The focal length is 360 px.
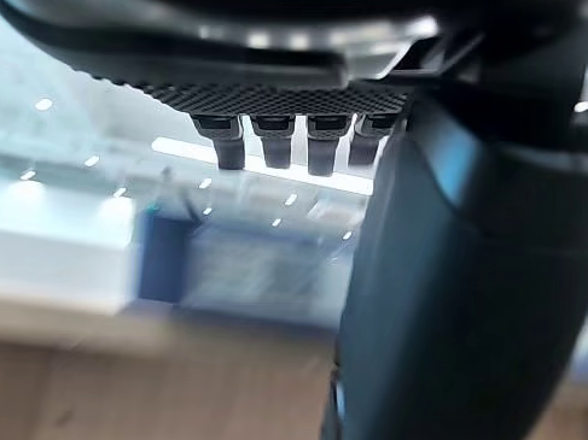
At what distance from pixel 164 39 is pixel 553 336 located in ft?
0.21

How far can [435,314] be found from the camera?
4.7 cm

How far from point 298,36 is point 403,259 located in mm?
33

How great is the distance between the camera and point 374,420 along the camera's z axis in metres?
0.06

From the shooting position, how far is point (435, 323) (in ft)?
0.16

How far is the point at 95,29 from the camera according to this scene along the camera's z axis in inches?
1.88

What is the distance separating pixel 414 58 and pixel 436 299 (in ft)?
0.11

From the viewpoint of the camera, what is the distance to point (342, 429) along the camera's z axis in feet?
0.22

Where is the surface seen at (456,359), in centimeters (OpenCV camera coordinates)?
(2.2, 1.9, 4.9)

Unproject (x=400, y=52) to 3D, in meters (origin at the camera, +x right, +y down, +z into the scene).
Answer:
(0.014, -0.023, 0.049)

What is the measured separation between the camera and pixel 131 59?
0.05m

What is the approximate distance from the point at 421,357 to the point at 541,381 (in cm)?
1.6

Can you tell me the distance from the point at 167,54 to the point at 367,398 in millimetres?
60

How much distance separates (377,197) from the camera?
0.198 ft

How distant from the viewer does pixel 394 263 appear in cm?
5.3

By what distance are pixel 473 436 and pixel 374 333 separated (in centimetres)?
2.0

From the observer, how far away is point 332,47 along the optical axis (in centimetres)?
4.8

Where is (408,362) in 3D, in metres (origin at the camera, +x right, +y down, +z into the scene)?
(0.016, 0.020, 0.051)

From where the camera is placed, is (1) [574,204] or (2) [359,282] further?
(2) [359,282]
